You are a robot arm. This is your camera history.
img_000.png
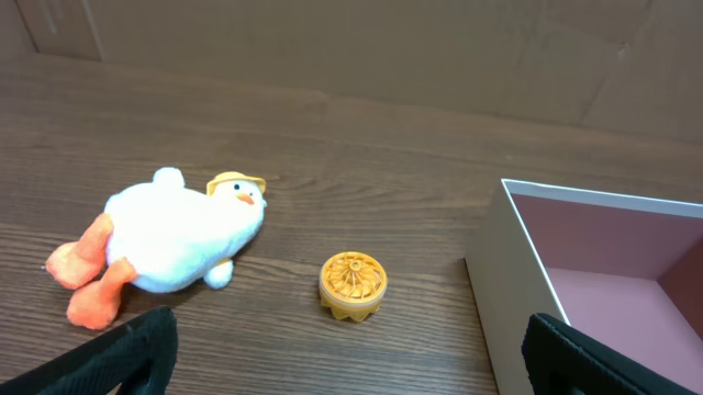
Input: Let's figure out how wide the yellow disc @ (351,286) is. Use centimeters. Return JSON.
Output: {"estimate_cm": 5}
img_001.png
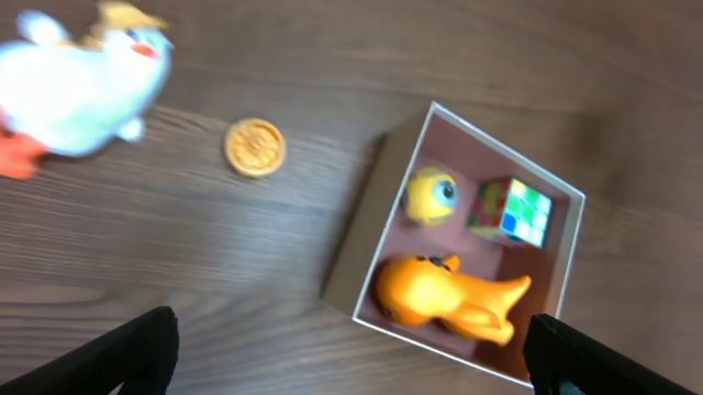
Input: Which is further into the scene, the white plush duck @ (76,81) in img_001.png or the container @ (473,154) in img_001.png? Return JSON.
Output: {"estimate": "container"}
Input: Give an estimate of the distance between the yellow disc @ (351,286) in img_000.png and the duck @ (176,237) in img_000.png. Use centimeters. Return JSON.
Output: {"estimate_cm": 13}
